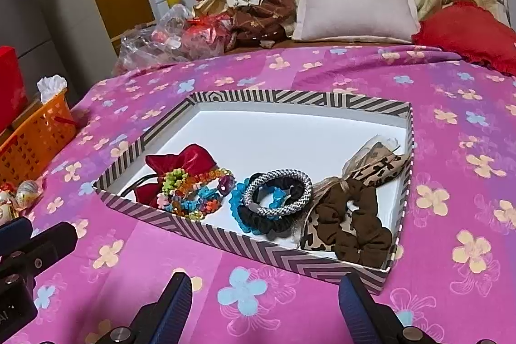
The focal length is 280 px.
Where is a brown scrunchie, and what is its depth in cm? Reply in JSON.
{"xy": [367, 248], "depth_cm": 18.8}
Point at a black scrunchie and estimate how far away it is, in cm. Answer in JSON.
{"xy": [262, 223], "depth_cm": 22.2}
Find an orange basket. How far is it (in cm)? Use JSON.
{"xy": [43, 135], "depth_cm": 46.6}
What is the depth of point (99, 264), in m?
0.259
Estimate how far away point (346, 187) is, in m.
0.228
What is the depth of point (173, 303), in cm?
9.4
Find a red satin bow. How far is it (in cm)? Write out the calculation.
Location: (194, 158)
Edge pixels: (134, 193), (202, 147)
Apparent span = √((202 - 134)² + (193 - 147)²) = 82 px
Physical span ≈ 9.1 cm
Distance from the camera = focal length · physical span / apparent span = 280 · 9.1 / 82 = 31.1 cm
